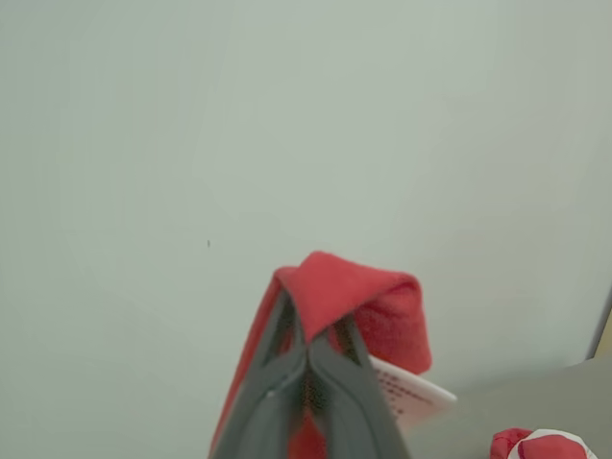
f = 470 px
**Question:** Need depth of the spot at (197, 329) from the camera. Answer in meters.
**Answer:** 0.617 meters

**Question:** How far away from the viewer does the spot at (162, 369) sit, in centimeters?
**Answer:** 59.3 centimeters

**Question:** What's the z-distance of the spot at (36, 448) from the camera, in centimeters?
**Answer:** 50.6 centimeters

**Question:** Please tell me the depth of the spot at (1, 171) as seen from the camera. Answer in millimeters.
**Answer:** 448 millimeters

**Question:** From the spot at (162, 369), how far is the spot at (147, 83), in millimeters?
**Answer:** 348 millimeters

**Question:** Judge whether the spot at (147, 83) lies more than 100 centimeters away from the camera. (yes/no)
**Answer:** no

